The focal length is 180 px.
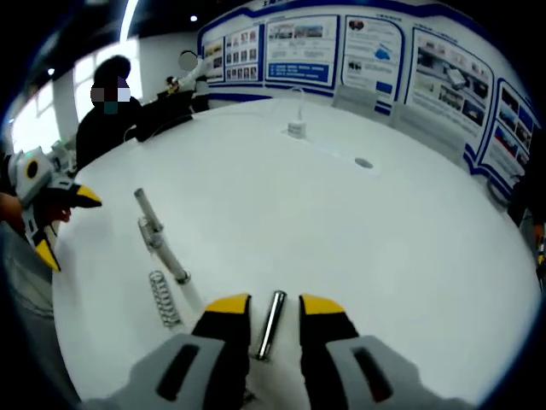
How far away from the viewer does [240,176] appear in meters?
0.266

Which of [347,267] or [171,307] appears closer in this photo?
[171,307]

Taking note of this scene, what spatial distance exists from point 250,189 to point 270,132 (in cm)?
24.0

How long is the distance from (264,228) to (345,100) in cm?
188.1

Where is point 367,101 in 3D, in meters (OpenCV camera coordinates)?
(0.894, -1.076, 1.350)

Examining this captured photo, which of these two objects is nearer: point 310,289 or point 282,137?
point 310,289

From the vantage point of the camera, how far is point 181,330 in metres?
0.108

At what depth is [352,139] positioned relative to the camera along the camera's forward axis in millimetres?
428

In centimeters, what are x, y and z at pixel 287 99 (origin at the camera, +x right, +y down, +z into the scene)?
(6.3, -63.7, 88.2)

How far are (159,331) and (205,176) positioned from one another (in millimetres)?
228

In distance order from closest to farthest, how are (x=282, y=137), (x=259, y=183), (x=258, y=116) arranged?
(x=259, y=183)
(x=282, y=137)
(x=258, y=116)

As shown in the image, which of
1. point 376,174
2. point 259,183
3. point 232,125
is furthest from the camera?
point 232,125

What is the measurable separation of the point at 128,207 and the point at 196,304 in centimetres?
19.9

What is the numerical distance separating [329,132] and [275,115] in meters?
0.219

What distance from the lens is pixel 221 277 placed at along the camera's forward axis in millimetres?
149

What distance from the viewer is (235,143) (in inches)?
14.27

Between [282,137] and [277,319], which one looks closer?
[277,319]

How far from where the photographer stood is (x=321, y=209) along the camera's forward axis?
0.218 metres

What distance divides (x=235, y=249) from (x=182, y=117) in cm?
60.5

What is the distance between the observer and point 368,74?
4.275 feet

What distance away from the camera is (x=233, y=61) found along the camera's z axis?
240.2 centimetres

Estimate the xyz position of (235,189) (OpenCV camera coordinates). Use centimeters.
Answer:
(-5.5, -3.0, 24.3)

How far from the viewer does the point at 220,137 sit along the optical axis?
1.299 ft
